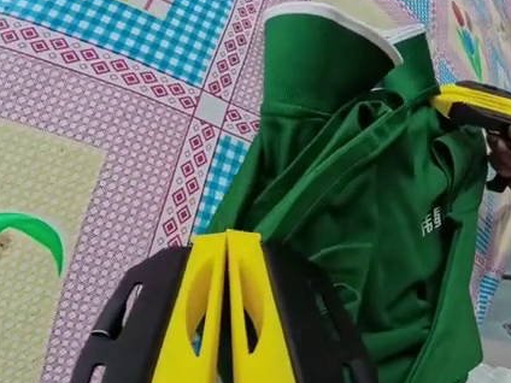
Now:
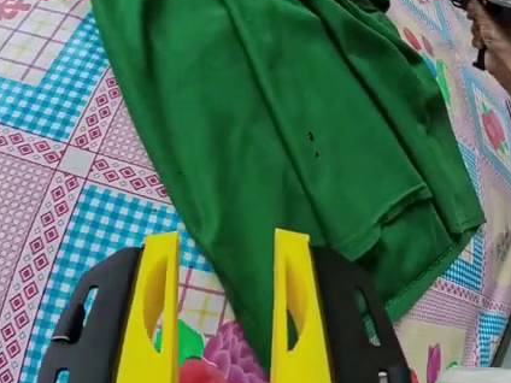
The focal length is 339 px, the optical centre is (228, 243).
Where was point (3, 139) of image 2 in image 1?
[133, 76]
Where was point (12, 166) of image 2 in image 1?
[148, 109]
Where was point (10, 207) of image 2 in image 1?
[149, 155]
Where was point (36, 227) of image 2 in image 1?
[178, 177]
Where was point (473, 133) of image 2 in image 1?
hidden
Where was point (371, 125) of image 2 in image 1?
hidden
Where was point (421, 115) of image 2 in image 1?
hidden
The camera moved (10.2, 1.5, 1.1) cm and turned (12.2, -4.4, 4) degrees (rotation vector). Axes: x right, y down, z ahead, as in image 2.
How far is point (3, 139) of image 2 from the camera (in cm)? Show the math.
Same point in image 1: (133, 76)
Lens distortion: too large to triangulate
Estimated depth ≈ 18.6 cm
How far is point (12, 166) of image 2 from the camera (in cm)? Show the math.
Same point in image 1: (148, 109)
Lens distortion: too large to triangulate
Estimated depth ≈ 18.7 cm
